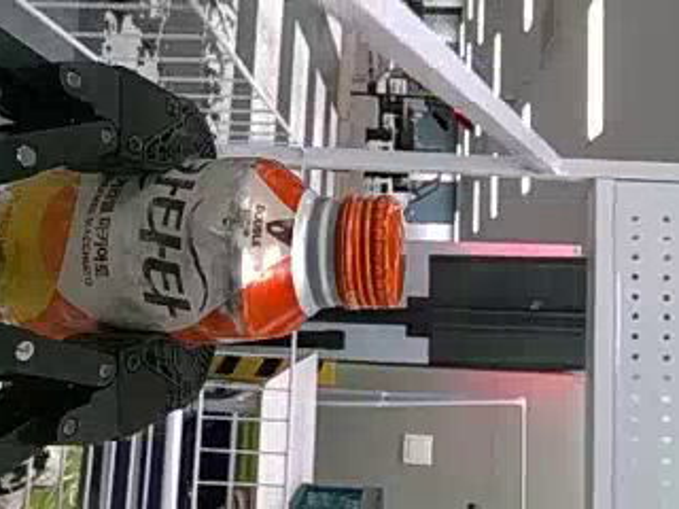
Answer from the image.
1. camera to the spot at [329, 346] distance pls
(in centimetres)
156.4 cm
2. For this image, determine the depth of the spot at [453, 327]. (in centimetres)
126.6 cm
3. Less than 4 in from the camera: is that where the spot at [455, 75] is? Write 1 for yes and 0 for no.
0
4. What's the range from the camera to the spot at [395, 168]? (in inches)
15.3 in
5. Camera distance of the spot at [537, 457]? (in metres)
1.846 m
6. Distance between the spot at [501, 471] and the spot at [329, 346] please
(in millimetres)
966 mm
